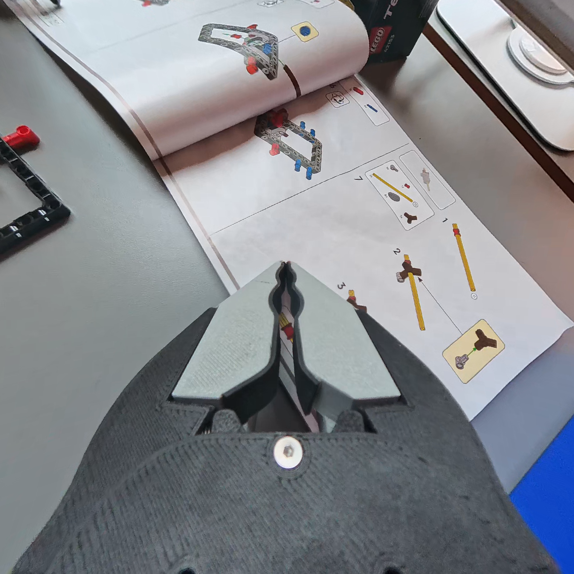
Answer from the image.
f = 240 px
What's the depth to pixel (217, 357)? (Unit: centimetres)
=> 7.5 centimetres
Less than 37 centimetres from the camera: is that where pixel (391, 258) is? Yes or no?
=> yes
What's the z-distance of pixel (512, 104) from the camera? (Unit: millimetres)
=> 248 millimetres
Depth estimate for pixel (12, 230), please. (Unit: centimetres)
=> 13.5 centimetres
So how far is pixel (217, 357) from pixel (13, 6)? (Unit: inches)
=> 12.5 inches
